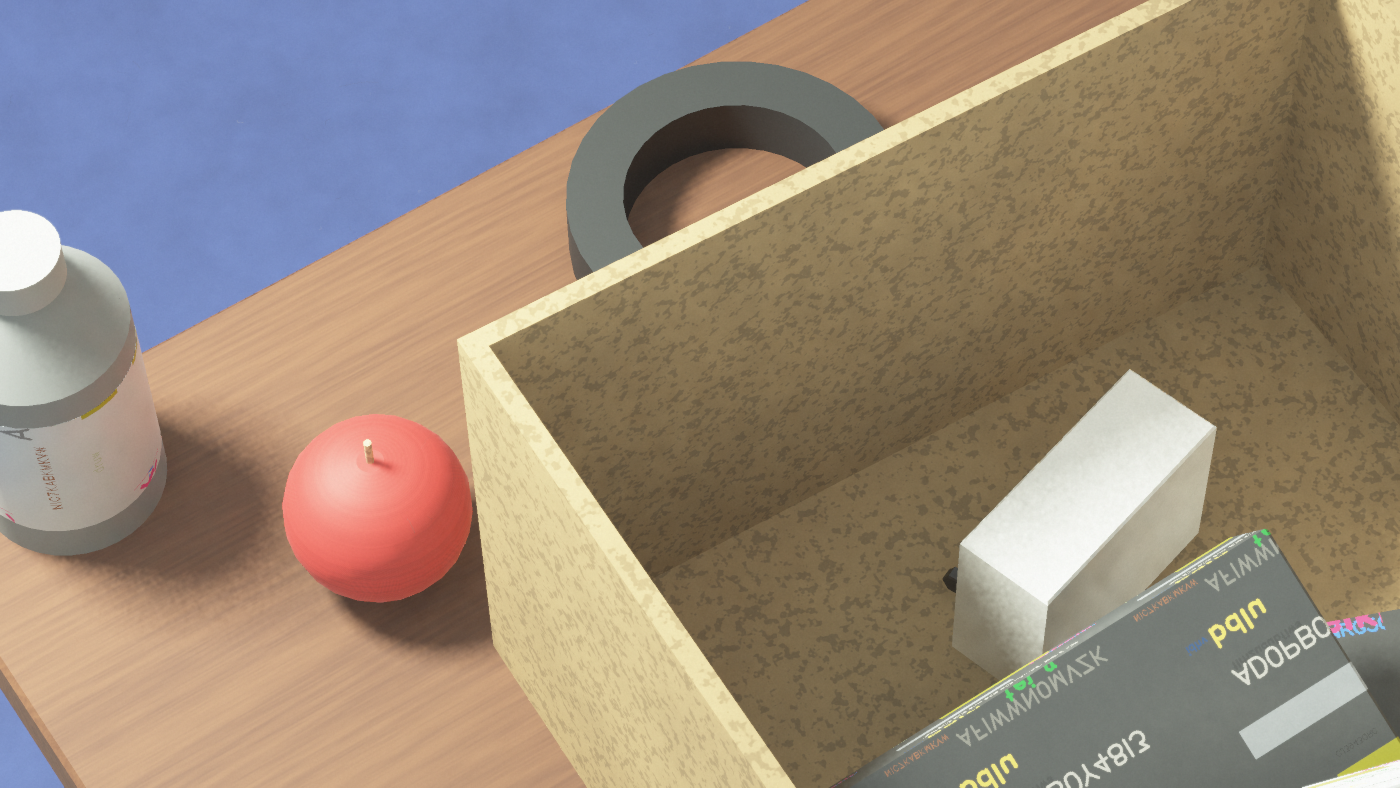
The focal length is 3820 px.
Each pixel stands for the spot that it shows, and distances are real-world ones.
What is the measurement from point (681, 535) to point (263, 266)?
1244 mm

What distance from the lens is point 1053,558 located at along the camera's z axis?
1150mm

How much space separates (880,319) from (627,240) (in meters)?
0.126

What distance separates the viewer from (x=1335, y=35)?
1169mm

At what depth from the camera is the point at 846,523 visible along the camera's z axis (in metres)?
1.232

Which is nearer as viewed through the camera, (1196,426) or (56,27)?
(1196,426)

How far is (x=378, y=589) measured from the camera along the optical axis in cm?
119.2

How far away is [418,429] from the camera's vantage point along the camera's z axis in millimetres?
1201

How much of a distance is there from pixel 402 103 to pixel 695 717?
150.6 centimetres

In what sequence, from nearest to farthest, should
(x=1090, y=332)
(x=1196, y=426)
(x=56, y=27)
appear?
(x=1196, y=426)
(x=1090, y=332)
(x=56, y=27)

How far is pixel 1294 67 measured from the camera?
120.0cm

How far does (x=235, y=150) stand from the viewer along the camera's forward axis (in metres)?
2.471

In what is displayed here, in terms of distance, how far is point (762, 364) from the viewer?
1.159 m

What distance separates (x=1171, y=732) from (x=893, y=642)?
156mm

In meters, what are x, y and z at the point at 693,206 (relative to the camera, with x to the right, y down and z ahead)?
(-0.002, -0.064, 1.308)

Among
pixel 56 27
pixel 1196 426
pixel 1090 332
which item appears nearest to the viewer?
pixel 1196 426

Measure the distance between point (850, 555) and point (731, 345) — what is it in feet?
0.375

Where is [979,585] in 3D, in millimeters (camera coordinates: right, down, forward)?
(85, 58, 1163)

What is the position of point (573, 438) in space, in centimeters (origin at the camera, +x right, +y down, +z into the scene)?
(-3.7, 1.3, 113.1)

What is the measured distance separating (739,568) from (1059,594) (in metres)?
0.124

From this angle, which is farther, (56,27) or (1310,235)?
(56,27)

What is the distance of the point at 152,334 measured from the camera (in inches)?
94.10
